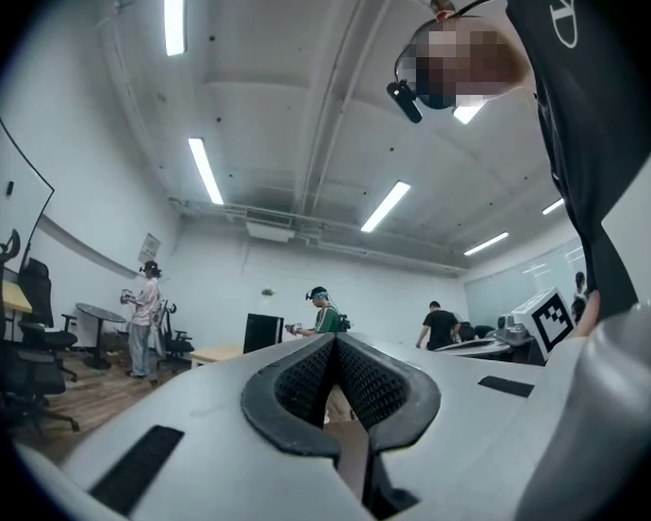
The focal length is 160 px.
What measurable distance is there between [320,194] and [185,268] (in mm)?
3376

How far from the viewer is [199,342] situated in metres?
2.645

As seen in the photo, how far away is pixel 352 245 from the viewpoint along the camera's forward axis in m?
4.053

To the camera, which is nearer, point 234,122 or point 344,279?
point 234,122

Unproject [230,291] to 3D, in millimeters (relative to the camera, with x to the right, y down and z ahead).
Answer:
(-2006, 668, 3156)

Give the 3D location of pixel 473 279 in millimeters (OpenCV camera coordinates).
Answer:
(4819, 686, 4166)

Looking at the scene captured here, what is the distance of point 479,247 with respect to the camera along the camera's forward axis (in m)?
3.131

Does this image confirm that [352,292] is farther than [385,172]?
Yes

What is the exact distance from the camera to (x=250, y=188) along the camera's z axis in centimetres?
296.0

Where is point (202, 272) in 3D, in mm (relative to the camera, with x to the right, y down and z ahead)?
(-2711, 280, 3124)

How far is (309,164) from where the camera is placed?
228.0cm

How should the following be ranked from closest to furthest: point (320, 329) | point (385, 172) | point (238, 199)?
point (320, 329), point (385, 172), point (238, 199)

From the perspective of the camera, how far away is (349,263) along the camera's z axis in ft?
13.168

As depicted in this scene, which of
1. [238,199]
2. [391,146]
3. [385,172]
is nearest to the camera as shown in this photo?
[391,146]

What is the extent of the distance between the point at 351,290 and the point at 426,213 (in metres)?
2.672

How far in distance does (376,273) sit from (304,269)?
184.1cm

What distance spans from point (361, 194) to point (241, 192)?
2.519m

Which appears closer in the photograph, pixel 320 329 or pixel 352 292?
pixel 320 329

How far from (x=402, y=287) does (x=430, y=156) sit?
3.176m

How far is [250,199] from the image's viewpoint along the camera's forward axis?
3.259m

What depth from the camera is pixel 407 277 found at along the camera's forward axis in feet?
13.964

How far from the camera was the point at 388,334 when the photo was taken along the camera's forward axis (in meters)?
3.557

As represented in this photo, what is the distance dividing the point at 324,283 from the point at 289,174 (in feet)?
7.829
